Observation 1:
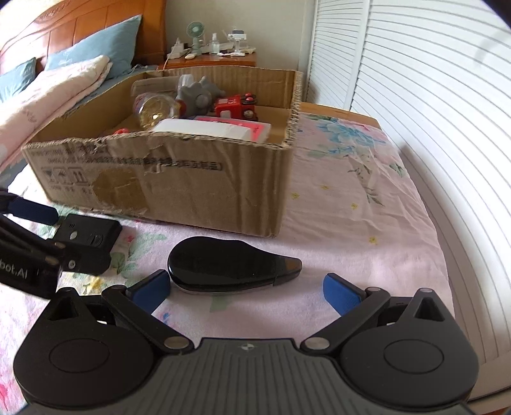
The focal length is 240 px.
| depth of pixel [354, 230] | 18.1 cm |
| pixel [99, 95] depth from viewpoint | 23.8 cm |
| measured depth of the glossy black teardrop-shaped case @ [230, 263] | 14.2 cm |
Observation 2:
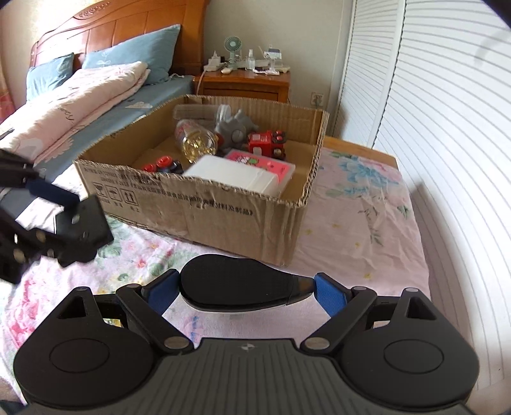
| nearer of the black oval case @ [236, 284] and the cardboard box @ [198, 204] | the black oval case |
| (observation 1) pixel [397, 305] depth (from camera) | 7.4 cm |
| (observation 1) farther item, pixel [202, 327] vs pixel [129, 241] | pixel [129, 241] |
